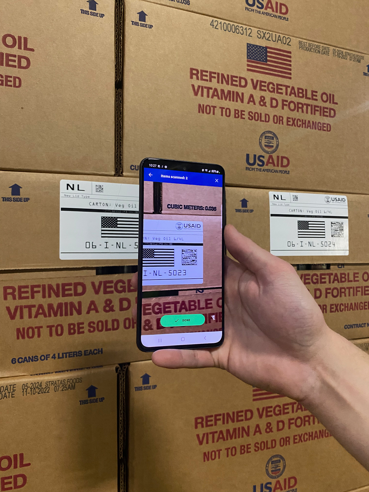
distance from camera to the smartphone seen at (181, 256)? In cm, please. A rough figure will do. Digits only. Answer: 31
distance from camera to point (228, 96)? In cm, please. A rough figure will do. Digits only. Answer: 36
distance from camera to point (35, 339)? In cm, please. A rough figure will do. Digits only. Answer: 31
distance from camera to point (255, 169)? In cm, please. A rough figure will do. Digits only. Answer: 38
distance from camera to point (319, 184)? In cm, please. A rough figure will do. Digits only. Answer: 40
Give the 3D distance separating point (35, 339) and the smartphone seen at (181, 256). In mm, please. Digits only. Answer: 144
